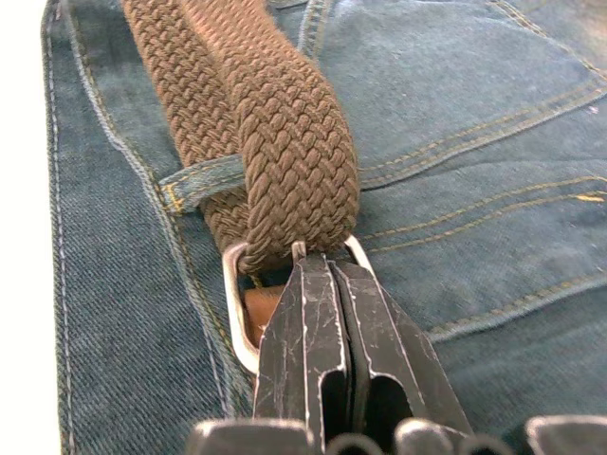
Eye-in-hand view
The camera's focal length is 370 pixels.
3D distance between the buckle located at (237, 302) and point (395, 69): 5.4 inches.
distance from point (30, 210) to point (413, 116): 5.8 inches.
how much farther point (395, 69) is than the buckle located at (237, 302): 3.1 inches.
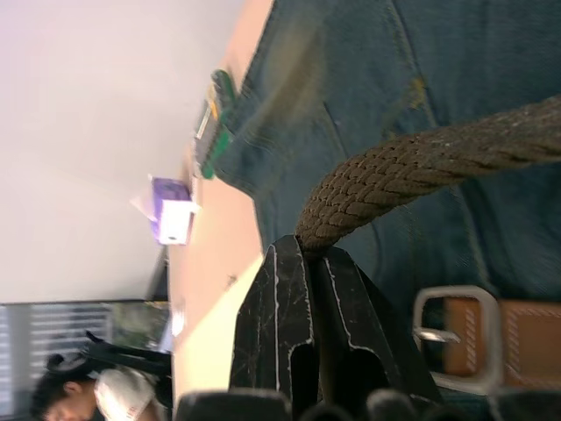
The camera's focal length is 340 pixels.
3D distance between point (286, 317) and point (262, 103): 13.6 inches.
distance from point (529, 236) to point (262, 163): 10.8 inches.
how much farther point (529, 236) is than point (286, 317): 3.3 inches.
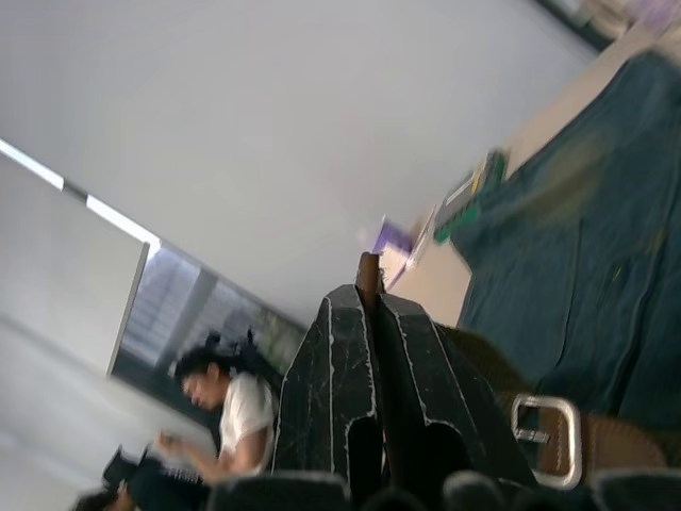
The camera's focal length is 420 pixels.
3D distance between point (560, 30) and the brown braided belt located at (368, 274): 32.1 inches.
distance from point (608, 71) to the denim shorts located at (575, 234): 10.2 inches.
how much farther the denim shorts located at (575, 234) is than the brown braided belt located at (368, 274): 10.8 inches.
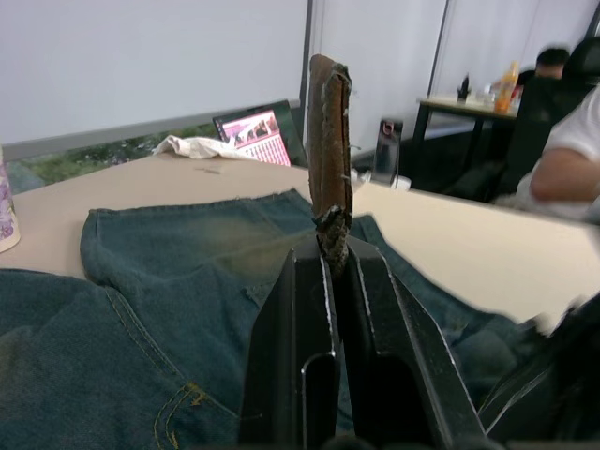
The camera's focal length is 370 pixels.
3D distance between point (213, 303) and the white sleeve located at (583, 129): 38.7 inches.
distance from point (354, 255) to point (563, 136): 41.3 inches.
how much farther point (220, 211) is than point (30, 257): 5.0 inches.
